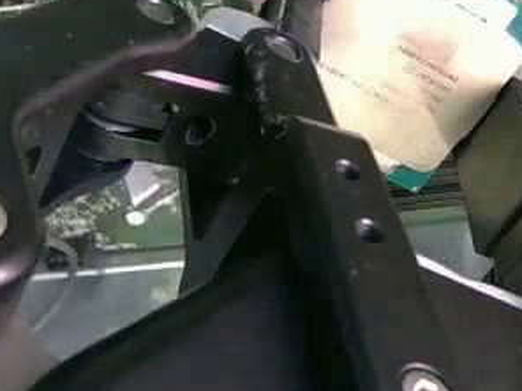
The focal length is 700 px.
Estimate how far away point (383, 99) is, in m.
0.153
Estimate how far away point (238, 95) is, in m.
0.110
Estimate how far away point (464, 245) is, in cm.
24.4
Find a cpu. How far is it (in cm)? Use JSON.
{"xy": [417, 69], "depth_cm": 15.0}
